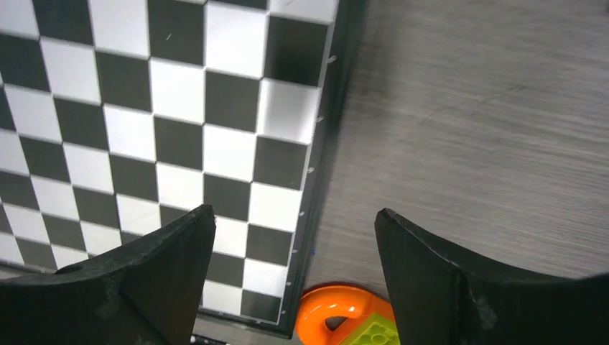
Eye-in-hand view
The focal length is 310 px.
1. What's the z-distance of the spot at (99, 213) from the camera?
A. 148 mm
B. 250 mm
B
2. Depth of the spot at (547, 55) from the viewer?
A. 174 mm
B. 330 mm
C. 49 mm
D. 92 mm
A
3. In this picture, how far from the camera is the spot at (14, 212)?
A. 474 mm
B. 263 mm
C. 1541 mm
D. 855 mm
B
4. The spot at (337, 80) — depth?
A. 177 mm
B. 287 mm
A
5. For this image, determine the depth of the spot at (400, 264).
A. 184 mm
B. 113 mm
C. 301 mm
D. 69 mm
B
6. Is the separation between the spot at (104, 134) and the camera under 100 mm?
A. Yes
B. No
B
